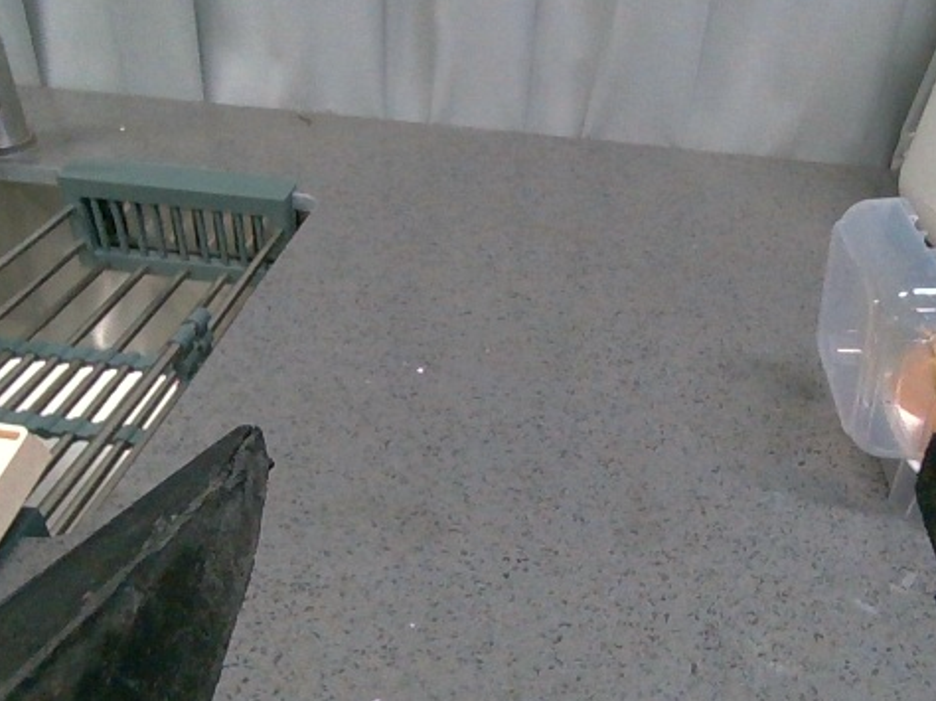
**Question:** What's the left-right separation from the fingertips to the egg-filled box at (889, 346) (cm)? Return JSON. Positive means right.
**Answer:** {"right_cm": 14.5}

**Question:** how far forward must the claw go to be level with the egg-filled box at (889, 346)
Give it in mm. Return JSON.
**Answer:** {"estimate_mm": 192}

